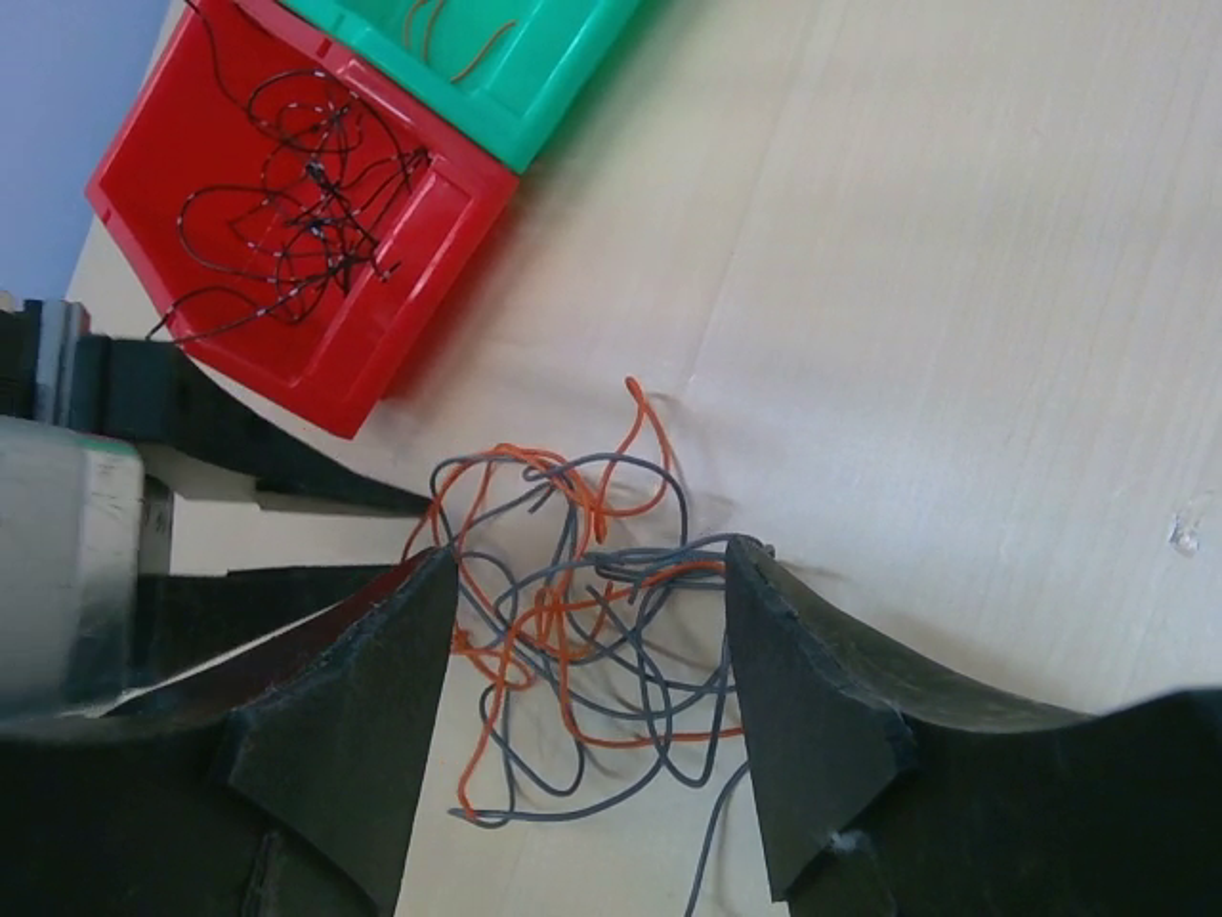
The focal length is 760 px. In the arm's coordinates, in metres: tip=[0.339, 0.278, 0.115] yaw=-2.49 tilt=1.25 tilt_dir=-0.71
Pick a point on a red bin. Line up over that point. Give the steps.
Red bin: pixel (210, 205)
Going straight down, the gripper lands at: (757, 607)
Offset right in the picture: about -0.241 m
Offset up in the picture: about 0.203 m
Picture right, in the arm's axes = (cos(yaw), sin(yaw)) = (cos(-2.49), sin(-2.49)) = (-0.795, -0.606)
Picture up, in the arm's axes = (-sin(yaw), cos(yaw)) = (0.606, -0.795)
Move = offset right * picture right + offset up * picture up = -0.241 * (-0.795, -0.606) + 0.203 * (0.606, -0.795) = (0.315, -0.015) m
Target = tip + move = (0.339, 0.278) + (0.315, -0.015) = (0.654, 0.263) m
Distance to move = sqrt(0.315^2 + (-0.015)^2) = 0.315 m
Lined up before moving (within 0.02 m)? 0.315 >= 0.02, so no
